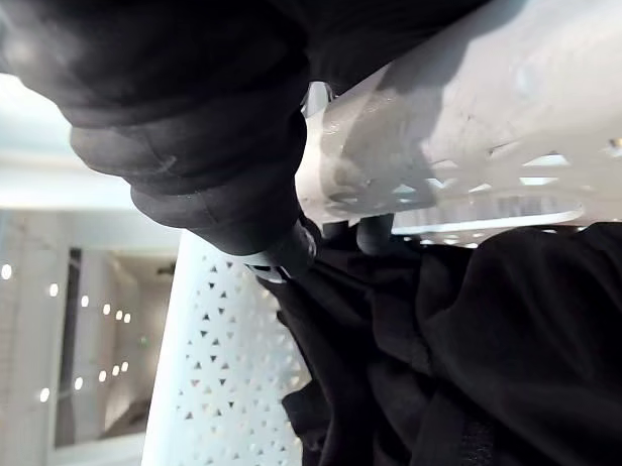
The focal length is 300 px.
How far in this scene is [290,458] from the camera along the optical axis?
0.624ft

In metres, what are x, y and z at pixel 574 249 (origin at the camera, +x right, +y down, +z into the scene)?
(0.067, 0.004, 0.078)

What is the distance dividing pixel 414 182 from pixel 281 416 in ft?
0.58

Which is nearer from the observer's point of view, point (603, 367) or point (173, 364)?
point (603, 367)

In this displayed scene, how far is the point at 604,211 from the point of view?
0.233 feet

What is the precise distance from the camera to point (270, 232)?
70 mm

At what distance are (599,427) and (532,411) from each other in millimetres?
13

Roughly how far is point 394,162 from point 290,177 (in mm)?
30

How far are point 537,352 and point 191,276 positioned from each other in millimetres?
158

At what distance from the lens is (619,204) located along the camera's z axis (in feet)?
0.22

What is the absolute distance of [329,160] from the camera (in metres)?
0.10

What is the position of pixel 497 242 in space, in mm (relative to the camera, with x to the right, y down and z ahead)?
(57, 3, 94)

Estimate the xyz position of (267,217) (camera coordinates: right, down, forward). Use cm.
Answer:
(-0.9, -0.3, 6.5)

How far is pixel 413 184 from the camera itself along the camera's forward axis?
8.4 cm

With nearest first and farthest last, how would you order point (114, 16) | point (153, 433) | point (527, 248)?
point (114, 16), point (527, 248), point (153, 433)

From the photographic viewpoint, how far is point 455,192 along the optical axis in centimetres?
8.1

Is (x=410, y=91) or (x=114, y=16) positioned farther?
(x=410, y=91)

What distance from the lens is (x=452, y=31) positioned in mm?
56

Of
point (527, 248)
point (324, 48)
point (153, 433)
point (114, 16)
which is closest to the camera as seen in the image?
point (114, 16)

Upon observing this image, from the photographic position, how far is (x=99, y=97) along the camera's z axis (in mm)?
40

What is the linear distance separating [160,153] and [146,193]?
0.039 feet
